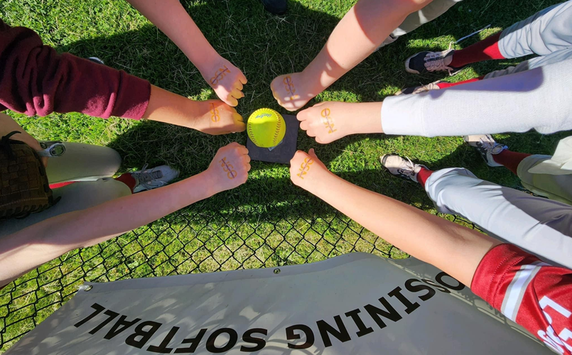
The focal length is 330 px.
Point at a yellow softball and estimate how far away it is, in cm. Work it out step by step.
Position in the image: (266, 128)
Edge pixels: (252, 112), (278, 142)
Apparent size = √((278 − 252)² + (142 − 112)²) = 40 px
True size ≈ 10.9 cm
Distance = focal length × true size / apparent size = 330 × 10.9 / 40 = 89.9 cm
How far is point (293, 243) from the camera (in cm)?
109.3
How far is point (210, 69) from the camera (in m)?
0.892
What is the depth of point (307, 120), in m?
0.910
